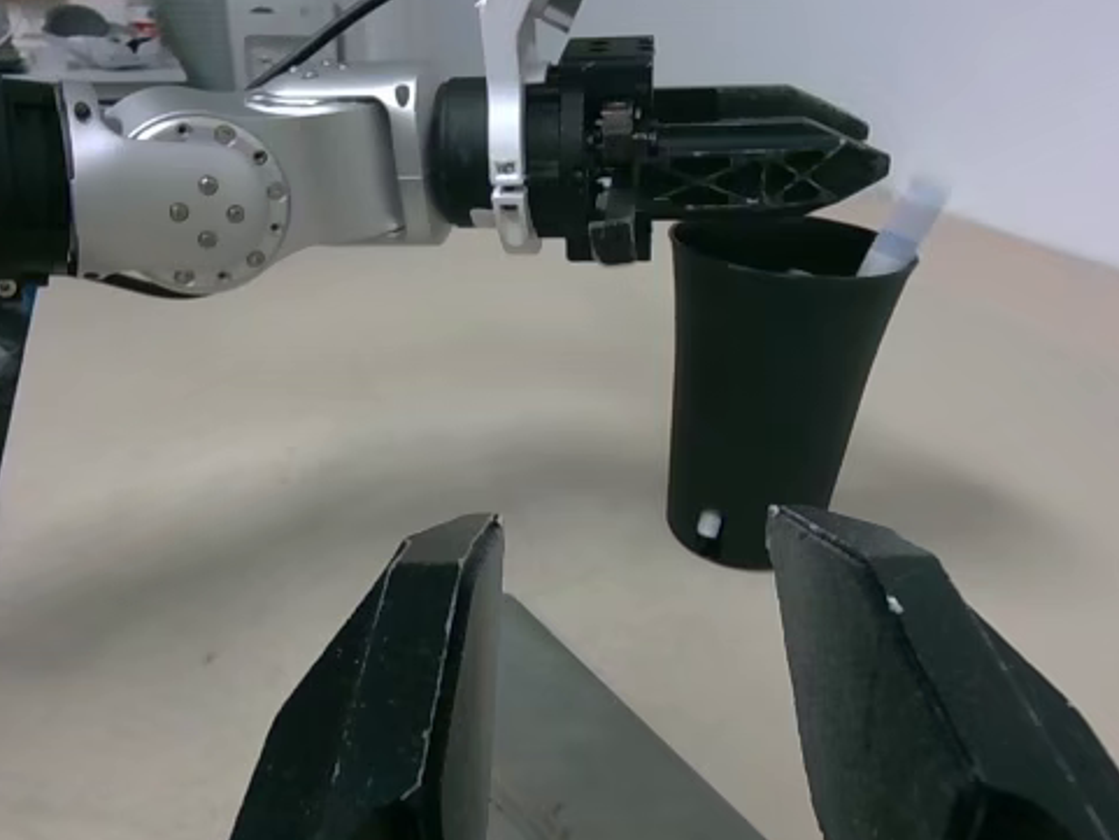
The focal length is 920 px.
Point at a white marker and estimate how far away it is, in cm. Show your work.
Position in the image: (917, 212)
Edges: (882, 272), (932, 182)
Size in pixels = sqrt((932 - 882)^2 + (272 - 182)^2) = 103 px
Physical size ≈ 2.9 cm
Depth = focal length * physical size / size in pixels = 920 * 2.9 / 103 = 25.9 cm
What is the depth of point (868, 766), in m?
0.073
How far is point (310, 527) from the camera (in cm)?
33.5
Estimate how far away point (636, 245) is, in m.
0.280
